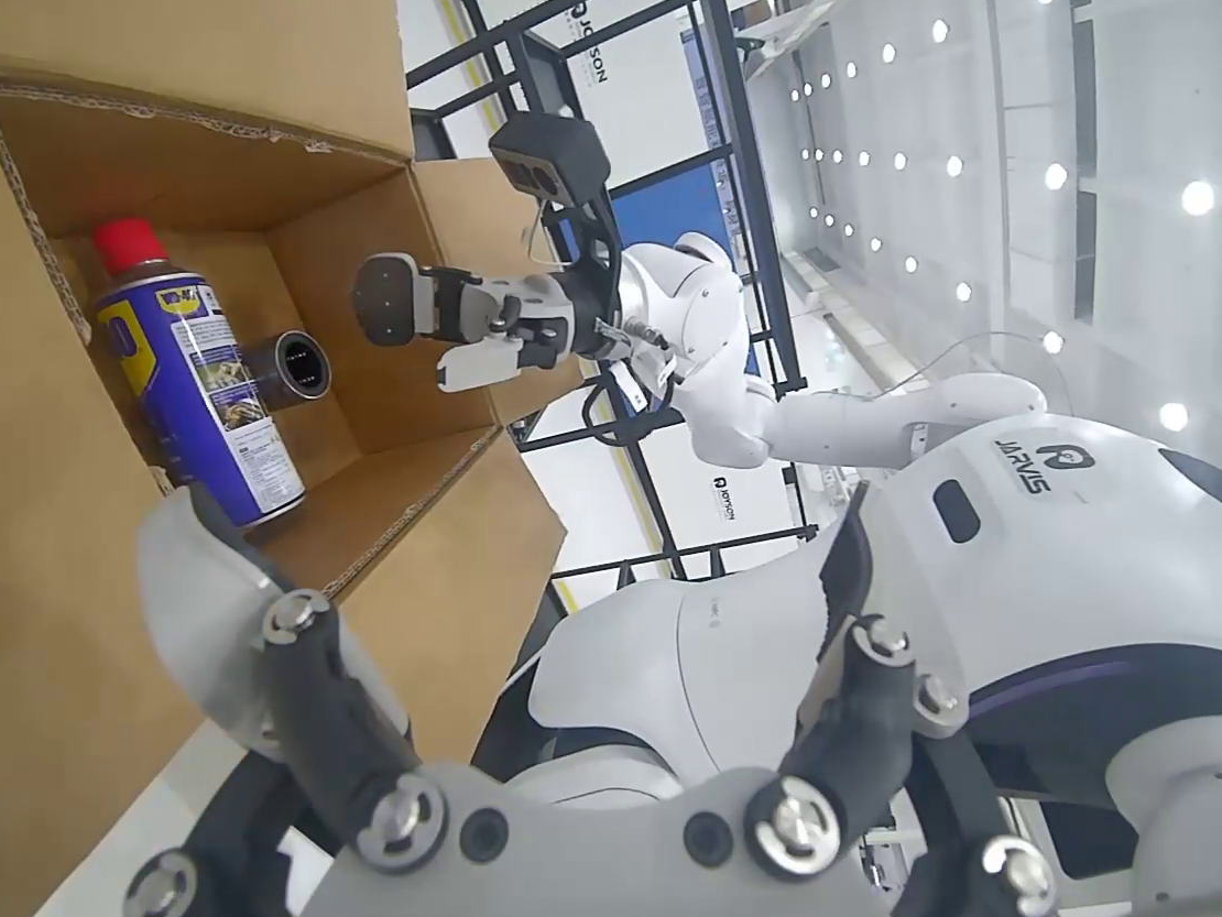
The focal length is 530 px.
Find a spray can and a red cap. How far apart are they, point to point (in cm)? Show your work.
Spray can: at (166, 324), depth ~ 29.2 cm
Red cap: at (127, 243), depth ~ 29.1 cm
Difference in the image plane ~ 5.6 cm
Depth difference = 29.2 - 29.1 = 0.1 cm
Straight-line distance = sqrt(difference in the image plane**2 + depth difference**2) = sqrt(5.6**2 + 0.1**2) = 5.6 cm
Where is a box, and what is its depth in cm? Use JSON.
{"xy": [146, 69], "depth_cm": 20.0}
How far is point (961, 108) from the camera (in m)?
4.295
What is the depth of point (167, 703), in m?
0.161
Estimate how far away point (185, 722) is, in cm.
16.5
